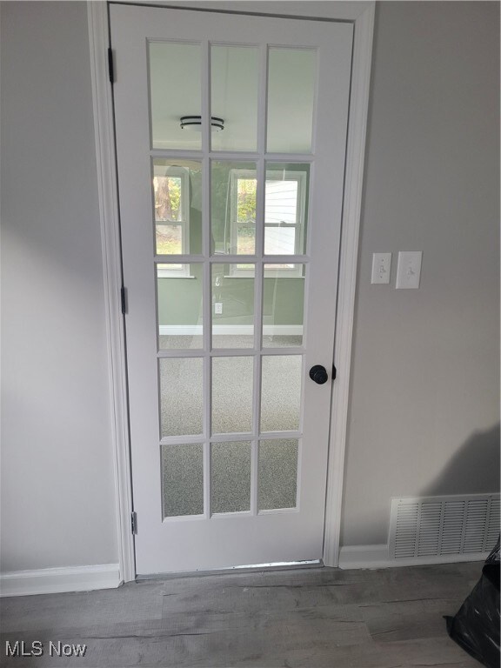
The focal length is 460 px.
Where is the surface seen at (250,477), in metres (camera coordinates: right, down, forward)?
(0.00, 0.59, 1.87)

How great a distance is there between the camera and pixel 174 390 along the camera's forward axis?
1.75 meters

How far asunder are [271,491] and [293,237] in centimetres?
104

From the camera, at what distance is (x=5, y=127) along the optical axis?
4.79ft

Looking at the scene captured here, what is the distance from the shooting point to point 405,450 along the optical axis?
6.23 ft

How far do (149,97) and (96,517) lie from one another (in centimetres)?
156

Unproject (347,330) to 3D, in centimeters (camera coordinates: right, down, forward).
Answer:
(37, -1, 174)

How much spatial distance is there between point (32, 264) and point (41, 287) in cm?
8

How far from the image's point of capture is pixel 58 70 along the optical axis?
56.7 inches

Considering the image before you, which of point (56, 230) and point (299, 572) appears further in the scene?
point (299, 572)

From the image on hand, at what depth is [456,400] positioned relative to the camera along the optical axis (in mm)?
1875

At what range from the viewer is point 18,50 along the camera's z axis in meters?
1.42

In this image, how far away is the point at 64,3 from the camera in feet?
4.59

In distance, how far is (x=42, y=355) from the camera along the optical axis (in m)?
1.63

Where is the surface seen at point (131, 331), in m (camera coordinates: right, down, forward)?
(-0.43, -0.01, 1.66)

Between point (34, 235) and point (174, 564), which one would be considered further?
point (174, 564)

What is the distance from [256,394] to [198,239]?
0.63 m

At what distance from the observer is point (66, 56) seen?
143 centimetres

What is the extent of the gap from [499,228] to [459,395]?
2.21ft

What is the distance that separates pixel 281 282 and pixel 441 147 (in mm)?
750

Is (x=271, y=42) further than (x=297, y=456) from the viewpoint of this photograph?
No
